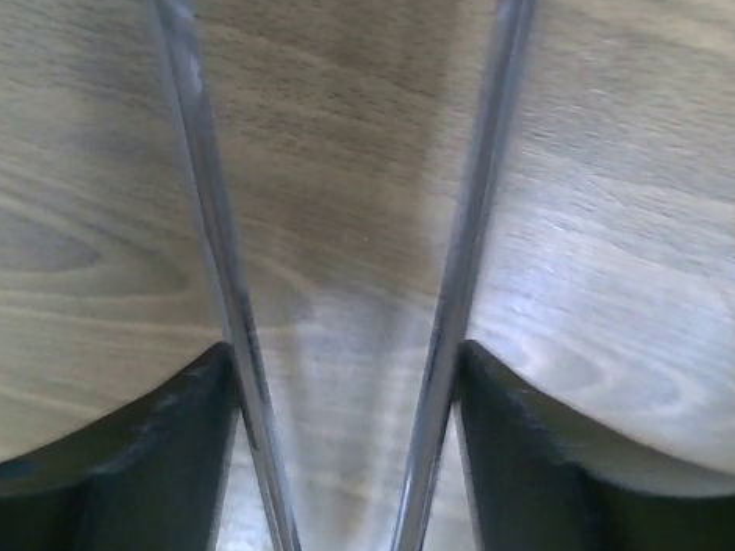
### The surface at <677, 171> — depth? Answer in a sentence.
The camera is separated from the surface at <677, 171> by 156 millimetres.

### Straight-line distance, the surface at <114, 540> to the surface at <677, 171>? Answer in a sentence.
The distance separating the surface at <114, 540> and the surface at <677, 171> is roughly 150 millimetres.

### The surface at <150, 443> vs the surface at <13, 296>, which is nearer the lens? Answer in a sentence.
In the depth comparison of the surface at <150, 443> and the surface at <13, 296>, the closer one is the surface at <150, 443>.

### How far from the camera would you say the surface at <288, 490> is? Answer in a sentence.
From where the picture was taken, the surface at <288, 490> is about 190 millimetres away.

